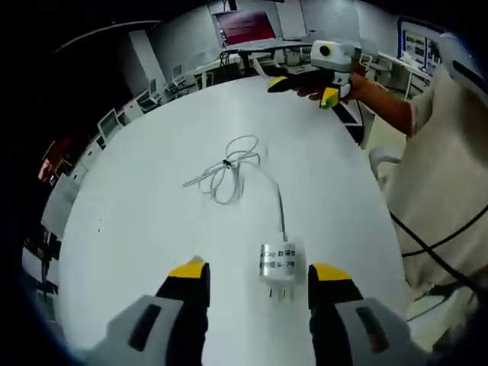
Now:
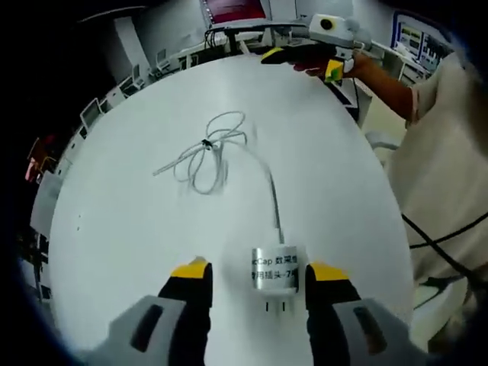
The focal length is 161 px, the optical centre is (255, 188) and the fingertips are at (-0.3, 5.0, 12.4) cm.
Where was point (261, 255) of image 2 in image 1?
[267, 249]
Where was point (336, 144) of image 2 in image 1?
[337, 163]
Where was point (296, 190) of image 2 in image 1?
[299, 202]
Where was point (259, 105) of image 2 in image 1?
[270, 129]
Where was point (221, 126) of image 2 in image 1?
[239, 148]
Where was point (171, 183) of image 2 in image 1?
[194, 194]
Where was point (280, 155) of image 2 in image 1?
[287, 174]
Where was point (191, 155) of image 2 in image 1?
[214, 172]
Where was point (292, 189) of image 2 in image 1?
[296, 201]
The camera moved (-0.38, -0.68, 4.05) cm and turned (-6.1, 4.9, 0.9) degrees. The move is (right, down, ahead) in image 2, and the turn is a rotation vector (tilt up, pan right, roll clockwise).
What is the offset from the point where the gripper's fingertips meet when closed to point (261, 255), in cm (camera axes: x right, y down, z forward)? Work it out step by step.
Same point in image 1: (267, 249)
Lens distortion: small
Corrected for the turn = (267, 249) rotated by (6.1, -4.9, -0.9) degrees = (254, 230)
Shift in y = 230 − 255 = -25 px
Pixels from centre = 230 − 188 = 42 px
Depth = (focal length × move down − pixels from centre × move ahead) ÷ shift = (161 × (-0.68) − 42 × 4.05) ÷ (-25) = (-109.48 − 170.1) ÷ (-25) = -279.58 ÷ (-25) = 11.2 cm
Right of the camera ≈ 0.4 cm
Down from the camera ≈ 5.0 cm
Offset = (right, down, depth) − fingertips = (0.4, 5.0, 11.2) − (-0.3, 5.0, 12.4) = (0.7, 0.0, -1.2) cm
Would closing now pinch that exact spot? yes
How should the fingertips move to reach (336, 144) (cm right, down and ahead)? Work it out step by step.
Same point in image 1: (337, 163)
Lens distortion: too large to triangulate
Estimated depth ≈ 19.7 cm
Right of the camera ≈ 11.2 cm
Down from the camera ≈ -6.1 cm
Offset = (right, down, depth) − fingertips = (11.2, -6.1, 19.7) − (-0.3, 5.0, 12.4) = (11.5, -11.1, 7.3) cm
Would closing now pinch that exact spot? no
